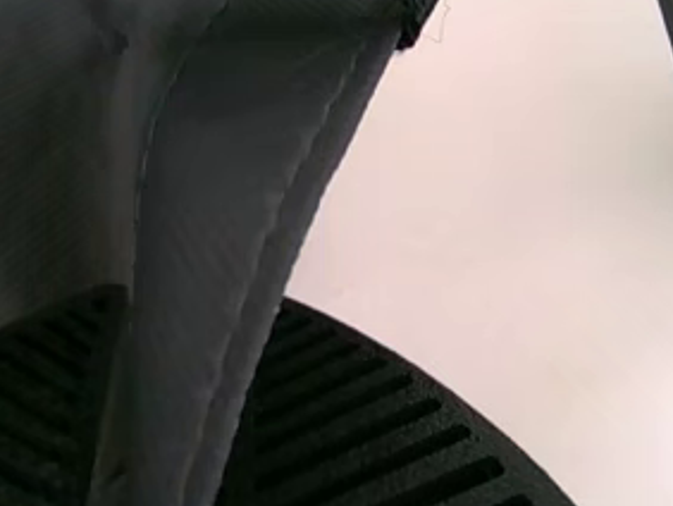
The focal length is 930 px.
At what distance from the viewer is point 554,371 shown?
463 millimetres

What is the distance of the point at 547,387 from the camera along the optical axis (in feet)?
1.50

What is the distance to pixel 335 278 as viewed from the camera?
403 millimetres

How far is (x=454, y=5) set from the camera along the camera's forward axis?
1.540 ft

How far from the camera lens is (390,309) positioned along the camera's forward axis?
1.363 ft

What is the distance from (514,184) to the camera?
47.0cm

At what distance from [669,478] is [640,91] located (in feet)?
0.69

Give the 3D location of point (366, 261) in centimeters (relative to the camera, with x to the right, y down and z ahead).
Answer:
(1.2, 0.3, 41.3)

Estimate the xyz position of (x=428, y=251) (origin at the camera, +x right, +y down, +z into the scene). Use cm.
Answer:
(4.1, -0.1, 43.2)

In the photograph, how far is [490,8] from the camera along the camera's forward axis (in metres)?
0.48

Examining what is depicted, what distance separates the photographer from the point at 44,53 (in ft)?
0.81

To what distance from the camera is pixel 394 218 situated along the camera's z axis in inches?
16.74

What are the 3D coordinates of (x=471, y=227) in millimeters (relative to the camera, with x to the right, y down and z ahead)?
(63, -12, 450)
